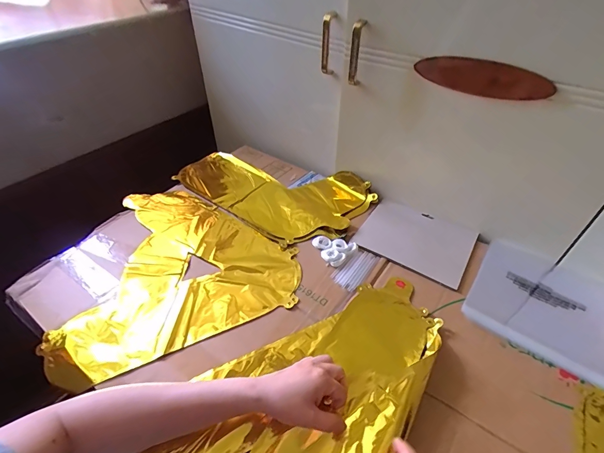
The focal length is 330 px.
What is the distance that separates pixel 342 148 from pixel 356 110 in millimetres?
85

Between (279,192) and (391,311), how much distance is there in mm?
351

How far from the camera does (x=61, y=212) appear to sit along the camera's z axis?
2.946 ft

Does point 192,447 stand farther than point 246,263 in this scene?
No

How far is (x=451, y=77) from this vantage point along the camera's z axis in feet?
1.713

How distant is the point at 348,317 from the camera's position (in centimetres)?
50.0

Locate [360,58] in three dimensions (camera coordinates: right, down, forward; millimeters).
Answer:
(102, -293, 580)

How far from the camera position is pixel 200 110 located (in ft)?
3.532

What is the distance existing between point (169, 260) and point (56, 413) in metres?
0.273

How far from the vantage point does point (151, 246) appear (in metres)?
0.597

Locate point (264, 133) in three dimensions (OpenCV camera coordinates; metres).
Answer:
(-0.122, -0.305, 1.089)

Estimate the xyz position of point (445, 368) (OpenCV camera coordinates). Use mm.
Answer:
(193, 191, 448)

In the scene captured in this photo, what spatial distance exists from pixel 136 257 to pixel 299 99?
0.698 meters

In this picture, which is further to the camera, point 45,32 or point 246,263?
point 45,32

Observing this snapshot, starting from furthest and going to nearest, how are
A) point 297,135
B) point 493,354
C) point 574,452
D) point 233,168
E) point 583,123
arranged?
1. point 297,135
2. point 233,168
3. point 583,123
4. point 493,354
5. point 574,452

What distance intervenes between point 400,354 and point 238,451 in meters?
0.237

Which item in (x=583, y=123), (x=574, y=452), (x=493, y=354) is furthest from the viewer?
(x=583, y=123)

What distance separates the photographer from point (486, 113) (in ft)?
1.964

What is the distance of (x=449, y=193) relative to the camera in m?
0.662

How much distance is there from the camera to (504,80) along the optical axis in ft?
1.564

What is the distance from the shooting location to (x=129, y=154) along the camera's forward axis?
1.002 meters

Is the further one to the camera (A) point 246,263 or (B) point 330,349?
(A) point 246,263

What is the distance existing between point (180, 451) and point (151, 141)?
867mm
